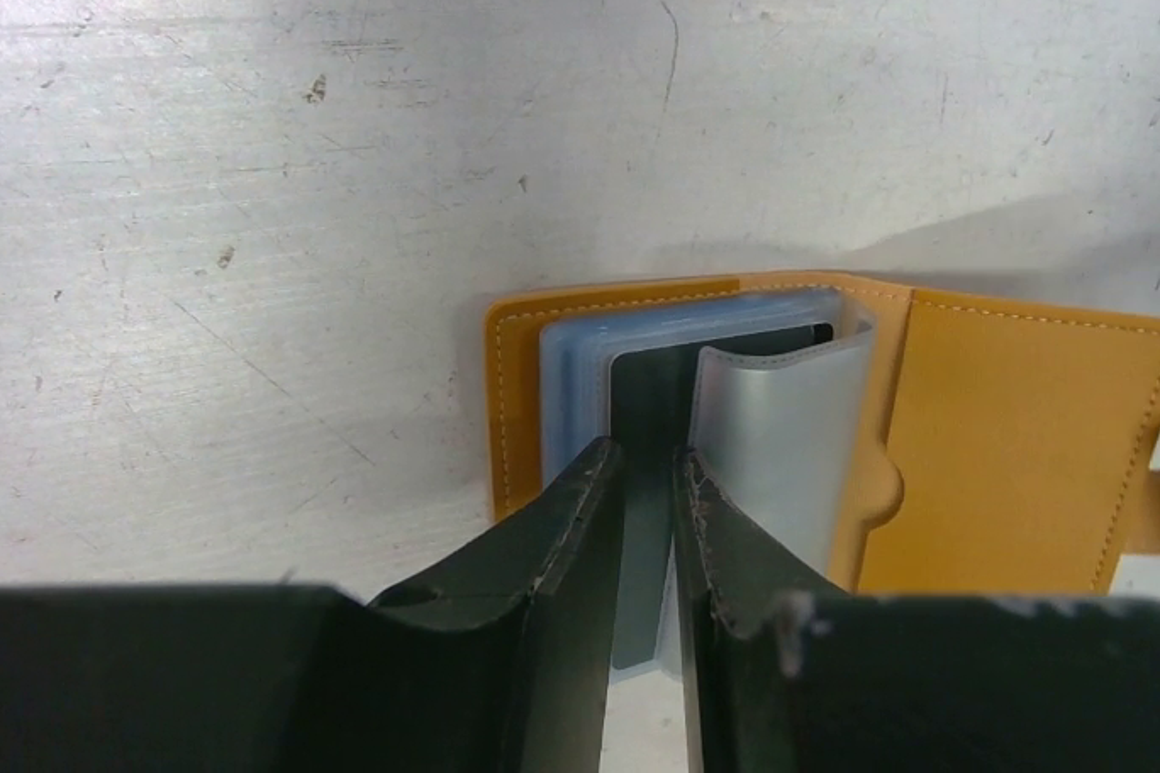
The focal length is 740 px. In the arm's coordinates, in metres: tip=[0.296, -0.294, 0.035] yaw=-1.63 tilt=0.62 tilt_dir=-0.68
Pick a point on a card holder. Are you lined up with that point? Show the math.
Card holder: at (1001, 497)
Spot straight below the gripper: (635, 444)
Error right in the picture ≈ 0.077 m
Error up in the picture ≈ -0.015 m
Picture right, in the arm's axes = (cos(yaw), sin(yaw)) = (cos(-1.63), sin(-1.63)) = (-0.059, -0.998)
Picture up, in the arm's axes = (-sin(yaw), cos(yaw)) = (0.998, -0.059)
Move = error right × picture right + error up × picture up = 0.077 × (-0.059, -0.998) + (-0.015) × (0.998, -0.059) = (-0.020, -0.076) m
Goal = tip + move = (0.296, -0.294) + (-0.020, -0.076) = (0.276, -0.370) m
Length of the move = √((-0.020)² + (-0.076)²) = 0.079 m
Lined up (within 0.02 m)? 0.079 ≥ 0.02, so no
